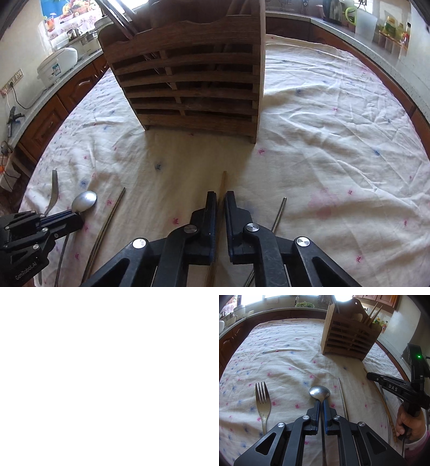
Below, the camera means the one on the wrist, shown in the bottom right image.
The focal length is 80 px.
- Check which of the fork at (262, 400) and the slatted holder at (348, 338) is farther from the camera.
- the slatted holder
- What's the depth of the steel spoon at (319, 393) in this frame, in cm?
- 13.4 cm
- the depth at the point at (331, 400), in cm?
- 13.7 cm
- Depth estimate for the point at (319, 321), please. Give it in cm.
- 36.8 cm
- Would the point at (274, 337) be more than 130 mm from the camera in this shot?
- yes
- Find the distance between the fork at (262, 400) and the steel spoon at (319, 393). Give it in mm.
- 98 mm
